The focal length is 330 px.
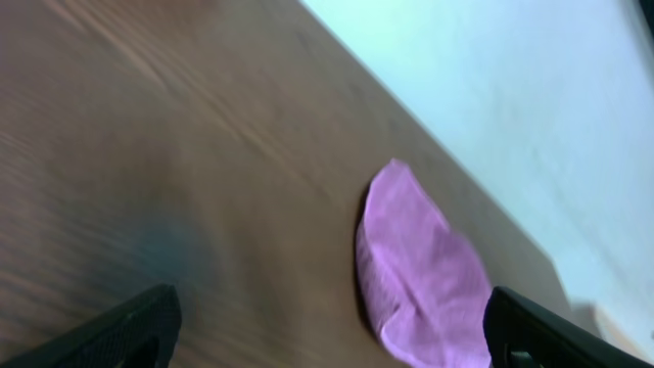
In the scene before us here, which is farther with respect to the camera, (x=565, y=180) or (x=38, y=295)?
(x=565, y=180)

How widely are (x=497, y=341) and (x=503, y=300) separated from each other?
1.2 centimetres

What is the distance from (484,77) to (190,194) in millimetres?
596

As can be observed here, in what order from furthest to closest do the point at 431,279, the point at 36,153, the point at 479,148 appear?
the point at 479,148 → the point at 431,279 → the point at 36,153

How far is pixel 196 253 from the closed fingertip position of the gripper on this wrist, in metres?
0.152

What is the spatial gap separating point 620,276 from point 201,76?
134.5cm

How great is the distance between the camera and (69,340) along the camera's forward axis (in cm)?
6.1

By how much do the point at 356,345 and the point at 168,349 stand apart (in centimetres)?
22.4

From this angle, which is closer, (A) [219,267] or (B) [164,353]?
(B) [164,353]

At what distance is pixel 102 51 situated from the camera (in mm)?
237

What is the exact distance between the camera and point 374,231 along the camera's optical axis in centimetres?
37.5

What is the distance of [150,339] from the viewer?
8.2 centimetres

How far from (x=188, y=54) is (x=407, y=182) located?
333mm

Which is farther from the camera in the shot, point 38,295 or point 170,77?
point 170,77

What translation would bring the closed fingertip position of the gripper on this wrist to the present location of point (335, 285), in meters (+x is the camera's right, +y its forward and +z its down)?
(0.006, 0.203, 0.057)

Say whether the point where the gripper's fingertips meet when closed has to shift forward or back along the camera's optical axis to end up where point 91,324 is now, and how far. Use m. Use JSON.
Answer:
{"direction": "back", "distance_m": 0.027}

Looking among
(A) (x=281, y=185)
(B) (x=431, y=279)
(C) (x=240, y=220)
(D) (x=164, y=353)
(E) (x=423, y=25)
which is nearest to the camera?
(D) (x=164, y=353)

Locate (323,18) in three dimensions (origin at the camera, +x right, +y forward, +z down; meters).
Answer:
(-0.011, 0.563, -0.282)

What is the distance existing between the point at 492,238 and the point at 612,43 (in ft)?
1.327

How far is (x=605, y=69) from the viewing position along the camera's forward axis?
60.6 cm

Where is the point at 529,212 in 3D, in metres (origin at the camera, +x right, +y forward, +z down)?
(0.531, 0.875, 0.074)

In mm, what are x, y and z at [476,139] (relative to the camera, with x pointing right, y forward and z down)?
(323, 727, -99)

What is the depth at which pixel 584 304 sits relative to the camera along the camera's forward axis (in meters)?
1.146

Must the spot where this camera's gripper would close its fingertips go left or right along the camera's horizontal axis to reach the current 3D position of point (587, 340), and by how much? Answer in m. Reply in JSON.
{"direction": "right", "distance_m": 0.050}

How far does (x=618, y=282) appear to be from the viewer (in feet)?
3.516

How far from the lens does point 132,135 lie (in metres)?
0.225

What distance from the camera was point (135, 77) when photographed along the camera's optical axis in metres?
0.247
